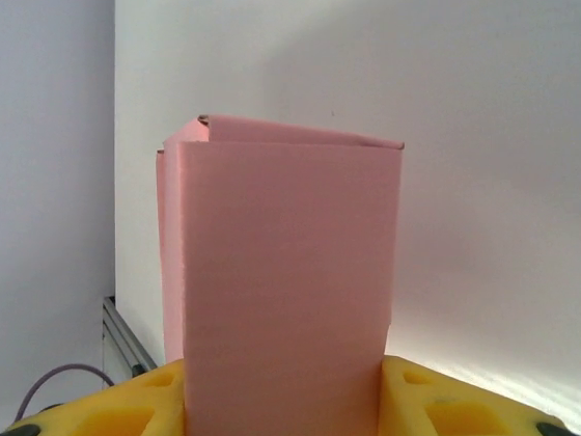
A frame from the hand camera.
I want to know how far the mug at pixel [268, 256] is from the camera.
This image doesn't seem to have a mug in it.
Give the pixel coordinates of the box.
[285, 275]
